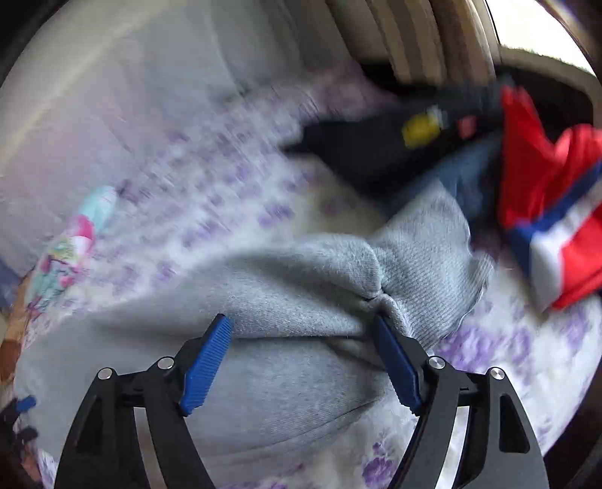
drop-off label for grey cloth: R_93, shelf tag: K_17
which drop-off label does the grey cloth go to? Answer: The grey cloth goes to R_93.
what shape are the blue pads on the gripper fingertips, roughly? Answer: flat, elongated rectangles
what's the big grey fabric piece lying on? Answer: white and purple floral fabric
distance camera the point at (424, 86)
A rough figure will do. Use a full sentence. Answer: The distance between the lens and the point at (424, 86) is 15in.
Depth reading at the point at (343, 109)? A rough figure will do. Use a full sentence. Answer: The range from the camera to the point at (343, 109) is 21in.
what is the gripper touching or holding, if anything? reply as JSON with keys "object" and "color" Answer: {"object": "cloth", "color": "grey"}
